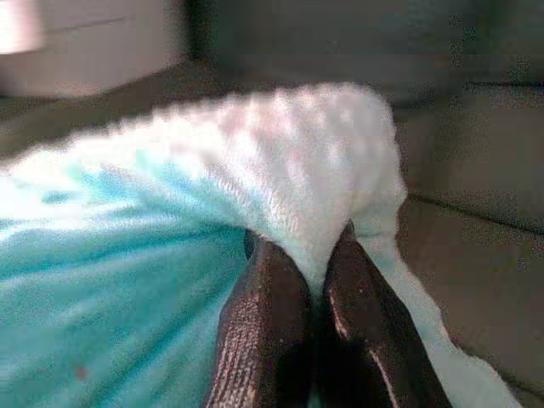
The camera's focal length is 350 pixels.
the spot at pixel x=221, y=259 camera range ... 9.9 cm.
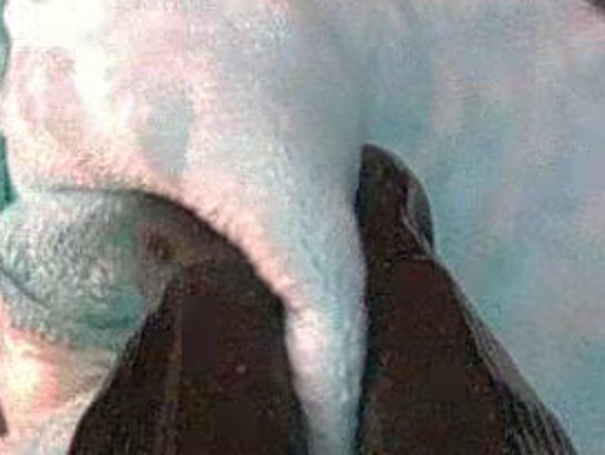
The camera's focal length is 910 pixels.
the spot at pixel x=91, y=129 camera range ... 9.2 cm.
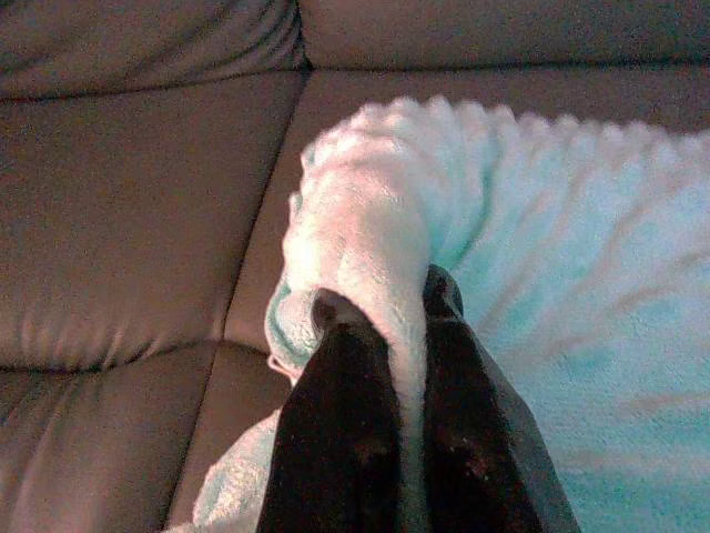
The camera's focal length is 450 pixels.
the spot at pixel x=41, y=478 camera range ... 27.0 cm.
